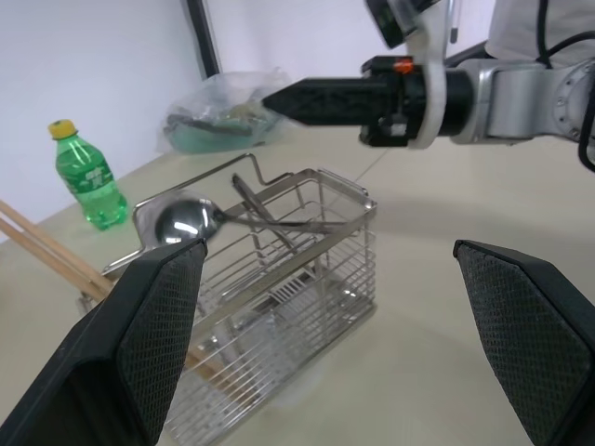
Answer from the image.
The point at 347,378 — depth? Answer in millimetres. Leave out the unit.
304
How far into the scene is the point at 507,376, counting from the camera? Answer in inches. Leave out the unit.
3.1
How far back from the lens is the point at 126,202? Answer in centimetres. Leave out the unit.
59.7
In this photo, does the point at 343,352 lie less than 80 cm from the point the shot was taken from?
Yes
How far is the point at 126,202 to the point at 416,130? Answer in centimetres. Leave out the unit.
49.3
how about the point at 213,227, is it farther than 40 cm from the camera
No
